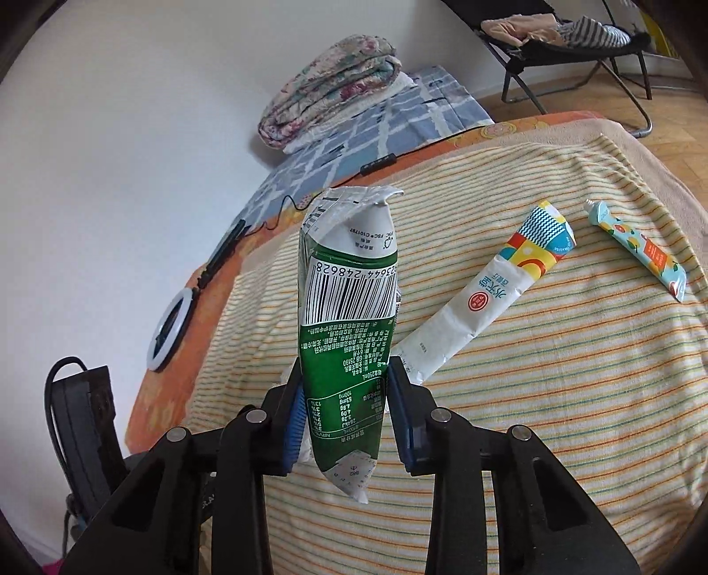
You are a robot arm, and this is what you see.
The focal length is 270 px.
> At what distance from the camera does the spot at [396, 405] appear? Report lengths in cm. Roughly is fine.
9 cm.
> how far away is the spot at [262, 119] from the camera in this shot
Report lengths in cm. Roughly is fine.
102 cm.
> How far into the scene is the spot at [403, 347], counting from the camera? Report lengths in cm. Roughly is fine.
18 cm.
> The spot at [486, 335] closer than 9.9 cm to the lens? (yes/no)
No.
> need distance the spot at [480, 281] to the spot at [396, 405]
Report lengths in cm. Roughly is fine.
11 cm.
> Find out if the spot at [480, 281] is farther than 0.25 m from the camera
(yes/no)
No.
